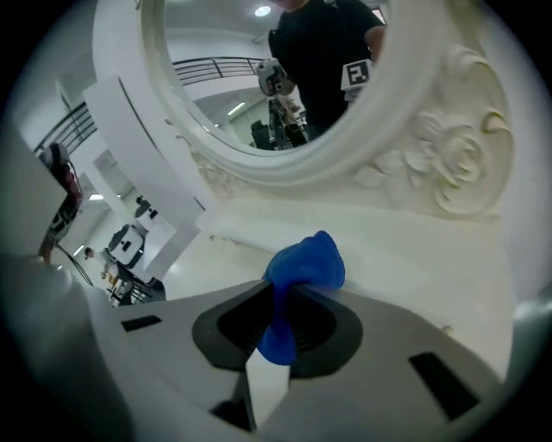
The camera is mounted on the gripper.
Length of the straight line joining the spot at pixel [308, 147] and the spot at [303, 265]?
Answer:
The spot at pixel [308, 147] and the spot at [303, 265] sit about 0.165 m from each other.
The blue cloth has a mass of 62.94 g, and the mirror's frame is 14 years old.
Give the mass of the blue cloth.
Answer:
The blue cloth has a mass of 62.94 g.
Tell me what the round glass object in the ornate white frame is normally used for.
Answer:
It is a mirror, normally used for looking at one's reflection.
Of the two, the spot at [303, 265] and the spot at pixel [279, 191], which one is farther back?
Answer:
Given the spot at [303, 265] and the spot at pixel [279, 191], the farther one from the lens is the spot at pixel [279, 191].
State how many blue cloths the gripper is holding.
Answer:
The gripper is holding one blue cloth.
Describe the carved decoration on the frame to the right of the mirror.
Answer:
Flowers and scrolling leaves
